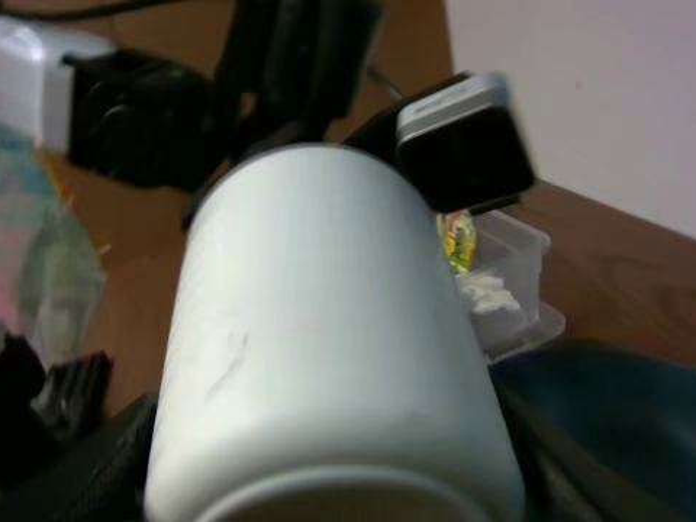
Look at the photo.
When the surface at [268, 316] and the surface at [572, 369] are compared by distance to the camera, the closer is the surface at [268, 316].
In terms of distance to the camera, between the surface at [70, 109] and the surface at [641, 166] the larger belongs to the surface at [641, 166].
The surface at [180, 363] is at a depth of 8 cm.
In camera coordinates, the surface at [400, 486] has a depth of 7 cm.
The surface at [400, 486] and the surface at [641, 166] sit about 66 cm from each other.
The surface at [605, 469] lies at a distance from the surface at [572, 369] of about 36 cm.
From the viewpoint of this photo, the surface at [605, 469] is 7 cm away.
